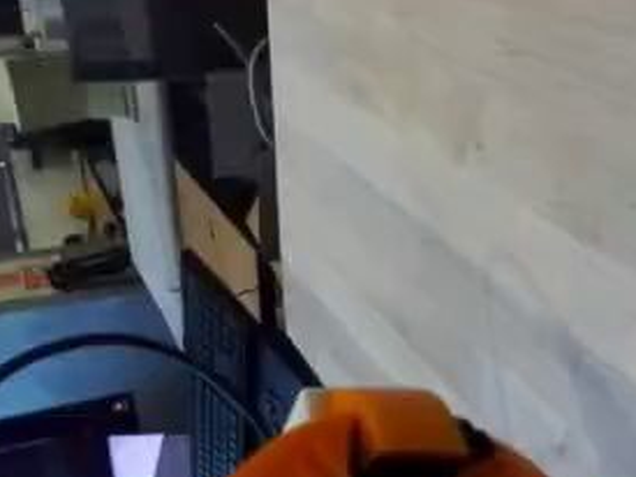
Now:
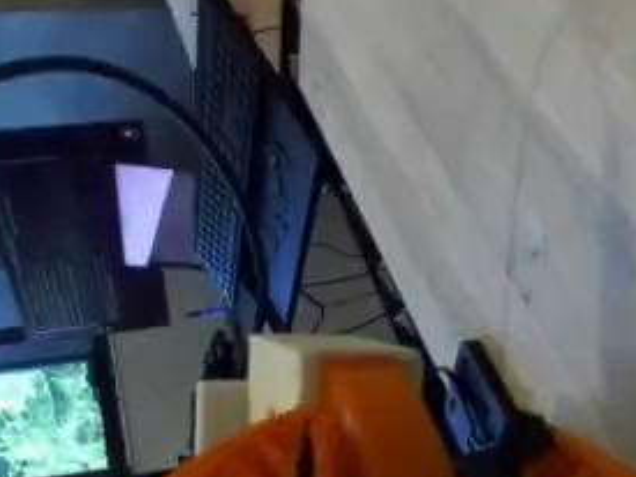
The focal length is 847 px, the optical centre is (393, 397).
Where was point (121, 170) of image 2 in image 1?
[114, 441]
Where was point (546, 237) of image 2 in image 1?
[571, 431]
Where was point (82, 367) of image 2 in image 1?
out of view
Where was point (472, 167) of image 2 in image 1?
[479, 378]
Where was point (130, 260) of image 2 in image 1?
out of view
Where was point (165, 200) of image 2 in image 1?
[158, 464]
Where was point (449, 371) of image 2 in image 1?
out of view
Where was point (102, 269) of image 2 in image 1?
out of view
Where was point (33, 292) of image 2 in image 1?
out of view
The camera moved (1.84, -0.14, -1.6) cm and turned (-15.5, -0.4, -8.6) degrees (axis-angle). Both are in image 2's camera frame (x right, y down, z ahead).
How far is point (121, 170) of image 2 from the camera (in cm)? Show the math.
Match in image 1: (114, 441)
Lens distortion: small
With the camera's turn undone = (114, 441) rotated by (15.5, 0.4, 8.6) degrees = (126, 166)
Disparity in x = 126 - 121 = 5 px, too small to triangulate
Depth by eye ≈ 189.2 cm
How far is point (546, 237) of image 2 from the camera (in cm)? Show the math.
Match in image 1: (571, 431)
Lens distortion: small
With the camera's turn undone = (571, 431) rotated by (15.5, 0.4, 8.6) degrees = (591, 227)
Disparity in x = 591 - 546 = 45 px
Pixels from centre = 591 - 393 = 198 px
Depth = (focal length × move right - pixels from centre × move ahead) / disparity = (847 × 1.84 - 198 × (-1.6)) / 45 = (1558.48 - (-316.8)) / 45 = 1875.28 / 45 = 41.7 cm
